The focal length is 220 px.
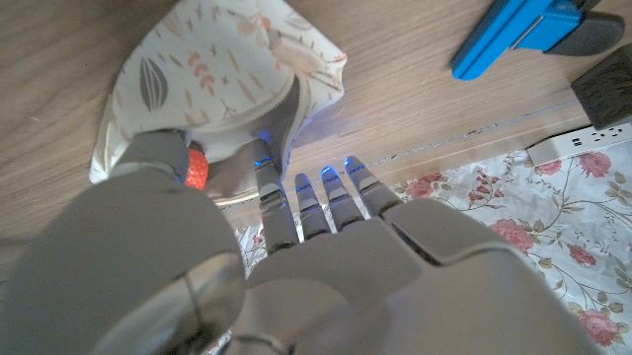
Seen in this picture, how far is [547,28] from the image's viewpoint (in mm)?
119

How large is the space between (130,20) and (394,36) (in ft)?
0.423

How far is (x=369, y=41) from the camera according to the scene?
0.128 m

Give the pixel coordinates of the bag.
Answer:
(222, 80)

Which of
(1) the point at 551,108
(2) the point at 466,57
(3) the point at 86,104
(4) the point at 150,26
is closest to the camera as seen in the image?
(4) the point at 150,26

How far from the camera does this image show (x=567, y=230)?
467 millimetres

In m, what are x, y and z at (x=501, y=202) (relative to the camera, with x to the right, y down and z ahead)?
(0.439, 0.043, 0.510)

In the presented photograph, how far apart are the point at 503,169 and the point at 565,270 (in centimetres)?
21.8

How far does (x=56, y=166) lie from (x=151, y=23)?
0.514ft

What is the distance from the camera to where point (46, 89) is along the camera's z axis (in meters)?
0.110

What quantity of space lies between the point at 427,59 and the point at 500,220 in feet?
1.666

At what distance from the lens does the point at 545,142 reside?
0.482 meters

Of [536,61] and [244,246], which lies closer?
[536,61]

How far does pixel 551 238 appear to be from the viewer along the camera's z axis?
463 mm

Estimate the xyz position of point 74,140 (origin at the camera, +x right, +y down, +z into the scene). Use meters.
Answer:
(-0.157, -0.026, 0.147)

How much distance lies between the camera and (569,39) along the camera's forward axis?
0.122 meters

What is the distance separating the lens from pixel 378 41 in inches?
5.10
